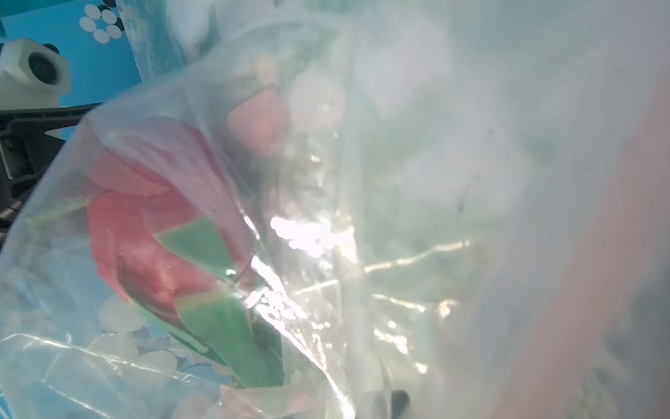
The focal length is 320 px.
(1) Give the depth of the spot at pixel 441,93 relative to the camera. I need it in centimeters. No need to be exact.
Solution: 8 cm
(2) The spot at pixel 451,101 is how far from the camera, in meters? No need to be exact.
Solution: 0.08 m
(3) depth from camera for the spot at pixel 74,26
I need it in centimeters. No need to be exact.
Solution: 51 cm
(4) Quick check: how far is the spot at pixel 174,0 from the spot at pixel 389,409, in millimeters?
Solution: 280 mm
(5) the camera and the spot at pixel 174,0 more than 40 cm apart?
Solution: nope
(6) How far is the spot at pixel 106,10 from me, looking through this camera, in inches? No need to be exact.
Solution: 20 in
